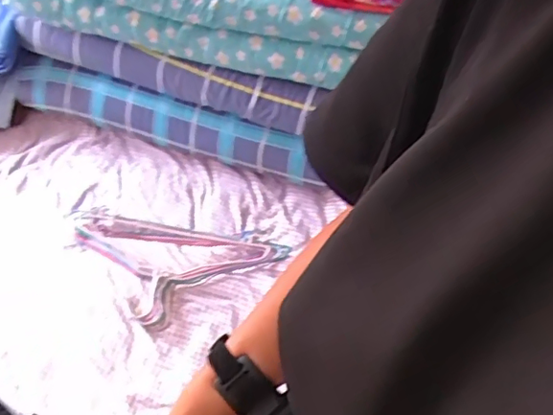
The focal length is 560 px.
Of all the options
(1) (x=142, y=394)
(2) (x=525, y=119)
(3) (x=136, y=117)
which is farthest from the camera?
(3) (x=136, y=117)

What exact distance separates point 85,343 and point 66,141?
527 mm

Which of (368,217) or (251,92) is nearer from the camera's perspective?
(368,217)

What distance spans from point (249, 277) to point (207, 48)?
1.469 feet

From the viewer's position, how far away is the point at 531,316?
203 millimetres

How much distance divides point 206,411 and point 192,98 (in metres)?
0.818

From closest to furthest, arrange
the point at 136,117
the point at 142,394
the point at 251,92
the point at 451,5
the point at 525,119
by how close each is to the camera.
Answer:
the point at 525,119
the point at 451,5
the point at 142,394
the point at 251,92
the point at 136,117

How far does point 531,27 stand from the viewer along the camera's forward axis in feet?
0.705

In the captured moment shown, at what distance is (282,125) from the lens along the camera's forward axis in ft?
3.615

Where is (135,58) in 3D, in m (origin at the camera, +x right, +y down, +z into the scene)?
(-0.291, -0.307, 1.125)

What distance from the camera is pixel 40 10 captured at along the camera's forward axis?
3.474ft

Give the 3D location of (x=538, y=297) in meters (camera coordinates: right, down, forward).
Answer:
(0.090, 0.031, 0.202)

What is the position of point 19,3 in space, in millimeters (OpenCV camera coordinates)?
(-525, -417, 1091)

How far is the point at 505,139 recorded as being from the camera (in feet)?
0.697

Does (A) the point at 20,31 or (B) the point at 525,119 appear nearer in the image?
(B) the point at 525,119

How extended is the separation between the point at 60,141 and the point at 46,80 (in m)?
0.148

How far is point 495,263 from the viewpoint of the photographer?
0.211 m

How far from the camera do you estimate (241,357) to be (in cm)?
45.6

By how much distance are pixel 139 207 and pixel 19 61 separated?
434mm

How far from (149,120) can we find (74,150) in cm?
21.0

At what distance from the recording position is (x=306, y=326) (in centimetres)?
31.3

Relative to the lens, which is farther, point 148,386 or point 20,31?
point 20,31

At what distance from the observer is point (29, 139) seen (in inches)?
50.39
